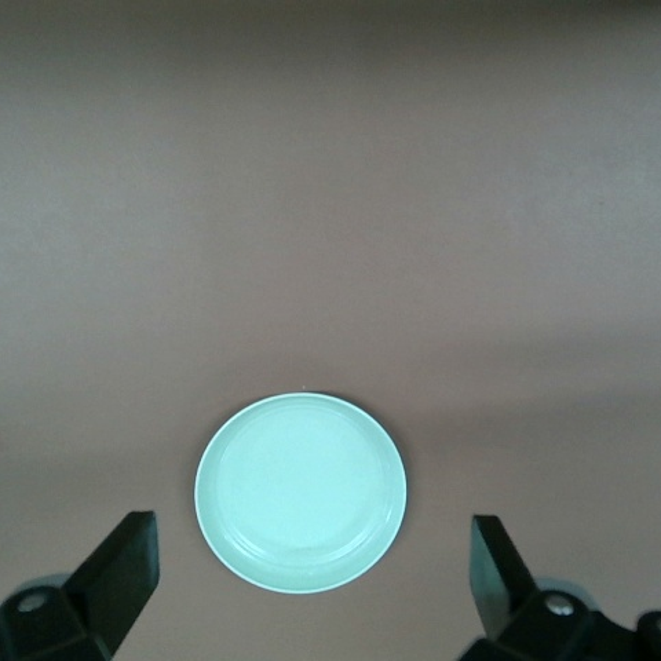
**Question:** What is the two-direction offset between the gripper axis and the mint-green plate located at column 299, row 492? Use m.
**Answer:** Shift 0.040 m left and 0.137 m down.

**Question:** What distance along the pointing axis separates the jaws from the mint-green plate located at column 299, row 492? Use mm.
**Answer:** Roughly 345 mm ahead of the tips.

